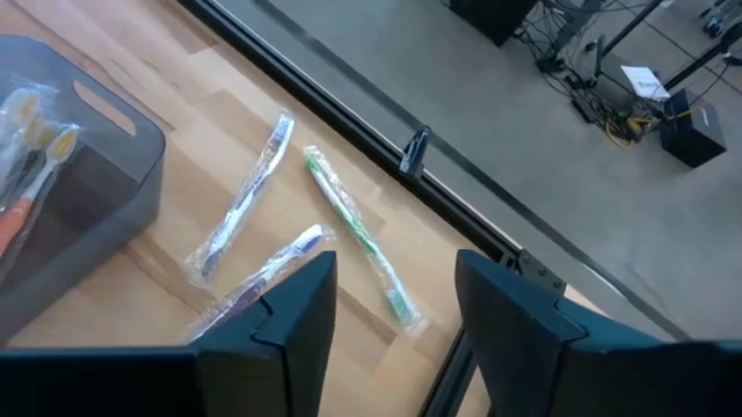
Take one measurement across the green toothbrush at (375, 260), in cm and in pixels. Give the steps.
True size ≈ 21.2 cm
Opposite edges: (308, 147), (419, 333)
Apparent size = √((419 − 308)² + (333 − 147)²) = 217 px
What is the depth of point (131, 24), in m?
0.40
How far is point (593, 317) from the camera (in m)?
0.07
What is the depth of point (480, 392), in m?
0.33
